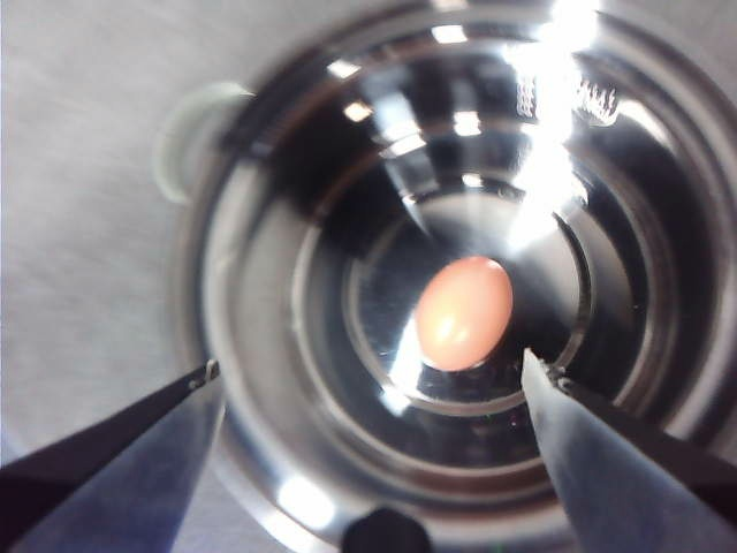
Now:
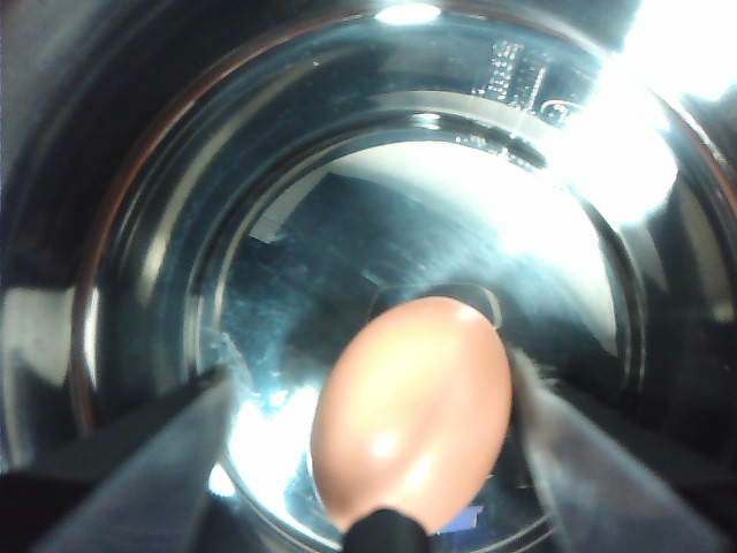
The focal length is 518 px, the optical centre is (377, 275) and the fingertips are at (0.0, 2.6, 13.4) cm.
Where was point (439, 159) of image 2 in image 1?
[477, 203]
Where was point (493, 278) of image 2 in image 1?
[505, 257]
